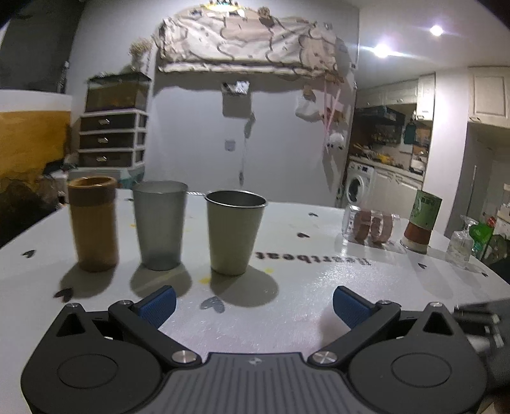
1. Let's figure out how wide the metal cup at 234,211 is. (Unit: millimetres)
64 mm wide.
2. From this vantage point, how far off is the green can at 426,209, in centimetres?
The green can at 426,209 sits about 45.7 cm away.
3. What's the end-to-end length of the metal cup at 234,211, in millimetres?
Roughly 121 mm.
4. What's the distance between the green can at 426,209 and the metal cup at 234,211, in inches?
Around 18.4 in.
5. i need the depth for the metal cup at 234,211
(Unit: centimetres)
The depth is 28.1 cm.
